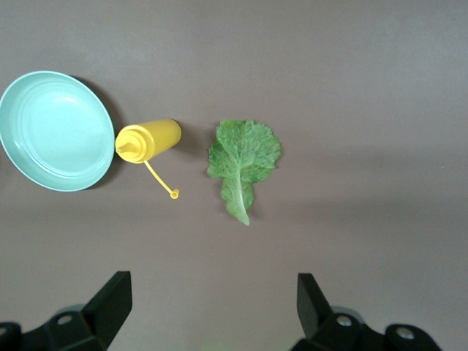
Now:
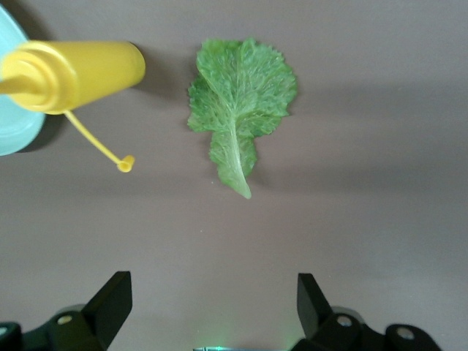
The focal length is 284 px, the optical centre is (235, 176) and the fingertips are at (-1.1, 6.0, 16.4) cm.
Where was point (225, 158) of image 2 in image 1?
[232, 196]
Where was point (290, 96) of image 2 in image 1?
[276, 155]
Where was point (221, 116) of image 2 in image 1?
[230, 168]
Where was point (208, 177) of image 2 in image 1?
[218, 211]
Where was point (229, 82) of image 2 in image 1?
[236, 146]
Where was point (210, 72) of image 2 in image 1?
[225, 139]
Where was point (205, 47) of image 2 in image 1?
[222, 124]
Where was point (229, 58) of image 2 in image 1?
[237, 130]
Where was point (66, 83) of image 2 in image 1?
[149, 146]
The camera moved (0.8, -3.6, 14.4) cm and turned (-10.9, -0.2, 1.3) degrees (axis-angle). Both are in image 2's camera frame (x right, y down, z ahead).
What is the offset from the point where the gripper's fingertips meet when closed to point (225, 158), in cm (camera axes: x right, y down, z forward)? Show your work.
Match in image 1: (232, 196)
Lens distortion: small
With the camera's turn undone = (232, 196) rotated by (10.9, 0.2, -1.3) degrees = (233, 142)
Parallax in y = 142 - 158 = -16 px
Pixels from centre = 142 - 176 = -34 px
Depth = (focal length · move down - pixels from centre · move ahead) / parallax = (284 · (-3.6) - (-34) · 14.4) / (-16) = (-1022.4 - (-489.6)) / (-16) = -532.8 / (-16) = 33.3 cm
Right of the camera = (x - centre x) · depth / focal length = (225 - 235) · 33.3 / 284 = -1.2 cm
Down from the camera = (y - centre y) · depth / focal length = (158 - 176) · 33.3 / 284 = -2.1 cm
Offset = (right, down, depth) - fingertips = (-1.2, -2.1, 33.3) - (-1.1, 6.0, 16.4) = (-0.1, -8.1, 16.9) cm
Between the fingers? no
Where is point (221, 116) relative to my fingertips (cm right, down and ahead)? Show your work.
Match in image 1: (230, 168)
Lens distortion: small
With the camera's turn undone = (230, 168) rotated by (10.9, 0.2, -1.3) degrees = (230, 113)
Parallax in x = 230 - 221 = 9 px, too small to triangulate
Estimated depth ≈ 31.6 cm
Right of the camera = (x - centre x) · depth / focal length = (221 - 235) · 31.6 / 284 = -1.6 cm
Down from the camera = (y - centre y) · depth / focal length = (116 - 176) · 31.6 / 284 = -6.7 cm
Offset = (right, down, depth) - fingertips = (-1.6, -6.7, 31.6) - (-1.1, 6.0, 16.4) = (-0.5, -12.7, 15.2) cm
Between the fingers? no
